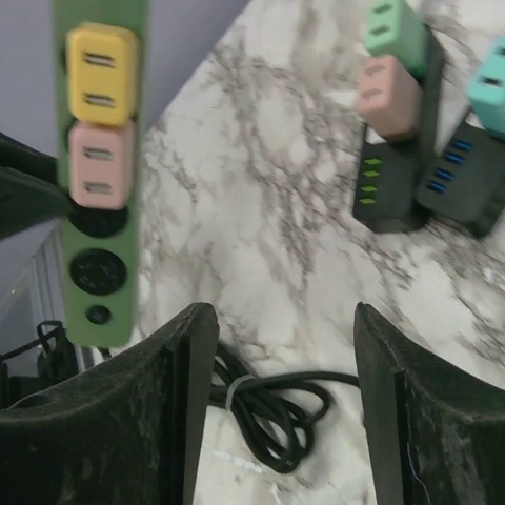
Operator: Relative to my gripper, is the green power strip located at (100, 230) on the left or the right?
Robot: My answer: left.
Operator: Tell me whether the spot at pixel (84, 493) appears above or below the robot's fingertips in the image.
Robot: The spot at pixel (84, 493) appears below the robot's fingertips in the image.
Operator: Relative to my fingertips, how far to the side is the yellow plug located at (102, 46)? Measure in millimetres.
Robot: 84 millimetres left to line up with the yellow plug located at (102, 46).
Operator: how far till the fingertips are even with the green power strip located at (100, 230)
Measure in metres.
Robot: About 0.119 metres along the axis.
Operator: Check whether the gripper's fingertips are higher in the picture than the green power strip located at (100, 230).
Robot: No.
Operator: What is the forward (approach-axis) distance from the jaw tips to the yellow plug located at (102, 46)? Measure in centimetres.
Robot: 12.3 centimetres along the approach axis.
